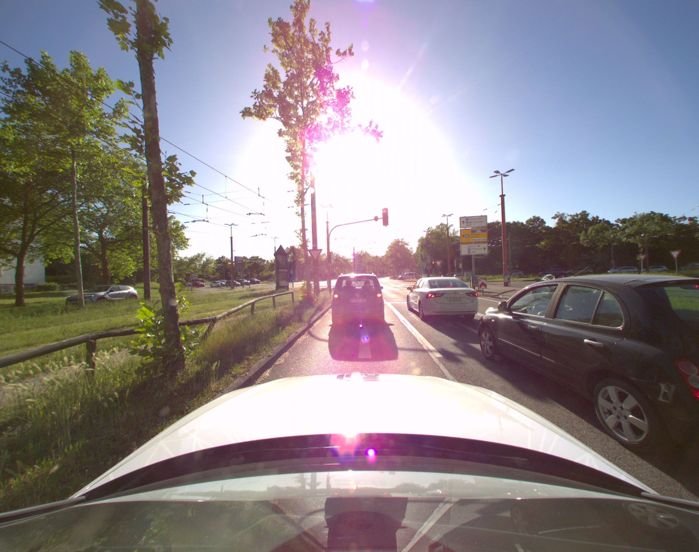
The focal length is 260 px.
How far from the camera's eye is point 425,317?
29.1 feet

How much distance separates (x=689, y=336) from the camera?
2102 millimetres

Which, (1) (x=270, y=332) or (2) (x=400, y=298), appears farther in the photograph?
(2) (x=400, y=298)

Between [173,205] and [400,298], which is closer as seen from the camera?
[173,205]

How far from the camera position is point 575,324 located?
2.91 metres

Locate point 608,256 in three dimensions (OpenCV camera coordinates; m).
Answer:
(54.58, -3.85, 56.12)

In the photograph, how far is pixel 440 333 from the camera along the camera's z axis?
6935 mm

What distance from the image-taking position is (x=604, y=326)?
254 centimetres

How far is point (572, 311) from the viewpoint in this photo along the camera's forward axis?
3.23 meters

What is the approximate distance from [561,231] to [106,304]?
79157 mm

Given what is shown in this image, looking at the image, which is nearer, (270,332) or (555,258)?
(270,332)

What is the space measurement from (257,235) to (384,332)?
18.5 metres

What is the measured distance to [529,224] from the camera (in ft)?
218

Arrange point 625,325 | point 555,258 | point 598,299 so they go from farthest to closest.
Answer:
1. point 555,258
2. point 598,299
3. point 625,325

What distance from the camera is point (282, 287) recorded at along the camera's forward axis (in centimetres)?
2682

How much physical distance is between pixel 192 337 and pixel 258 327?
9.21 ft

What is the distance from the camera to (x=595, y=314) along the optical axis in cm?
310

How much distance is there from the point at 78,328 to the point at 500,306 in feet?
37.2

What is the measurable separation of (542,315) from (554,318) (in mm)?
207

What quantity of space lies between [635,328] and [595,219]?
254 feet

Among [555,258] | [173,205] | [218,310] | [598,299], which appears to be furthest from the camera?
[555,258]

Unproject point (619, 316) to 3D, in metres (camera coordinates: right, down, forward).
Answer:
(2.50, 0.39, 2.47)

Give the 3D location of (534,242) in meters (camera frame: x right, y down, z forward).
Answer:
(41.03, -7.12, 59.42)
